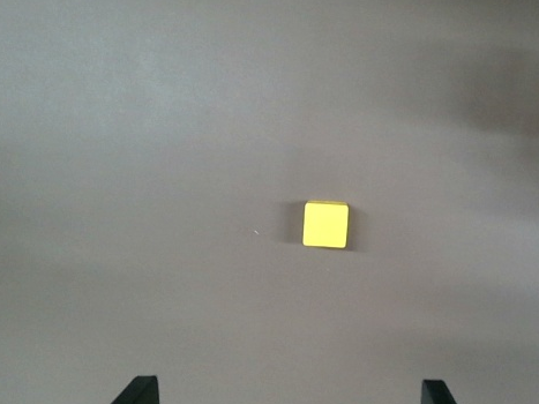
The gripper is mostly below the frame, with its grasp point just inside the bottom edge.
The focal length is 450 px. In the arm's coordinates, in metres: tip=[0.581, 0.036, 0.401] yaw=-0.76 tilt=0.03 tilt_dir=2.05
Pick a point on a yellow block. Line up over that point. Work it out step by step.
Yellow block: pixel (327, 217)
Where the gripper would land: (321, 247)
Gap right in the picture ~ 0.007 m
Gap up in the picture ~ 0.034 m
Picture right, in the arm's axes = (cos(yaw), sin(yaw)) = (cos(-0.76), sin(-0.76)) = (0.725, -0.689)
Picture up, in the arm's axes = (-sin(yaw), cos(yaw)) = (0.689, 0.725)
Move = gap right * picture right + gap up * picture up = 0.007 * (0.725, -0.689) + 0.034 * (0.689, 0.725) = (0.029, 0.020) m
New position = tip + move = (0.581, 0.036) + (0.029, 0.020) = (0.610, 0.056) m
Length of the move = sqrt(0.029**2 + 0.020**2) = 0.035 m
Lined up before the move (within 0.02 m)? 0.035 >= 0.02, so no
